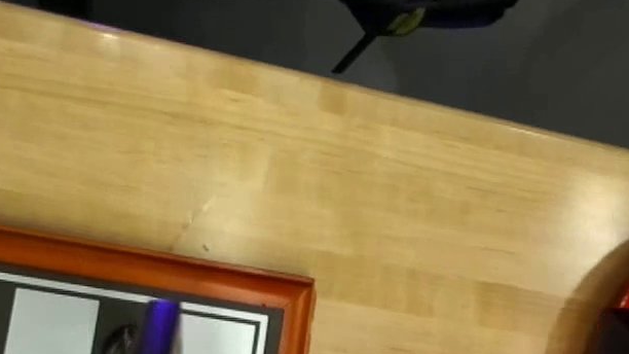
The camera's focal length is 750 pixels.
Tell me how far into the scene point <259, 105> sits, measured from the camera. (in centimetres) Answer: 42.7 cm
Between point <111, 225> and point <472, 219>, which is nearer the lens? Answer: point <111, 225>
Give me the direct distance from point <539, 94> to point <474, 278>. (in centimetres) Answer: 139.9 cm
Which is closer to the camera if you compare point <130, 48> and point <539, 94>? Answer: point <130, 48>
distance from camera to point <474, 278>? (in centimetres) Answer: 43.9 cm
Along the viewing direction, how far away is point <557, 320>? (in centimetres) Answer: 44.8 cm
